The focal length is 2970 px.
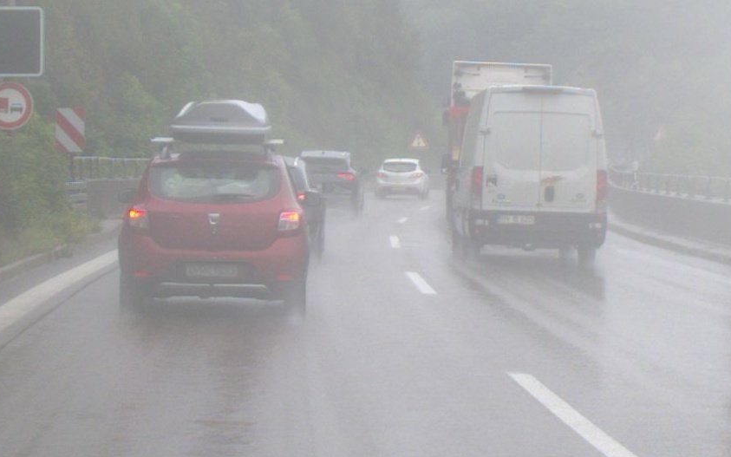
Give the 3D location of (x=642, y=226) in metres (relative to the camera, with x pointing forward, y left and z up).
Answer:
(48.33, -4.48, 0.03)

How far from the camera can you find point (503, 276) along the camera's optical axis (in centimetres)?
4846

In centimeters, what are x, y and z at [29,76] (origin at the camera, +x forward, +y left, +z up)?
(4662, 528, 238)

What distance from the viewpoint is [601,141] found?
1640 inches

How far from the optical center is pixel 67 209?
1837 inches

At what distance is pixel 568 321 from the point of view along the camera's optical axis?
4846 centimetres

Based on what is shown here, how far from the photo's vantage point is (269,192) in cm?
2616

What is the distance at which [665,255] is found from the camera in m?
48.4

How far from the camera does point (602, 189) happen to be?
41658 millimetres

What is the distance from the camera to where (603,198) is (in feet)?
137

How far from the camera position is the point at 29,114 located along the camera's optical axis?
153 feet
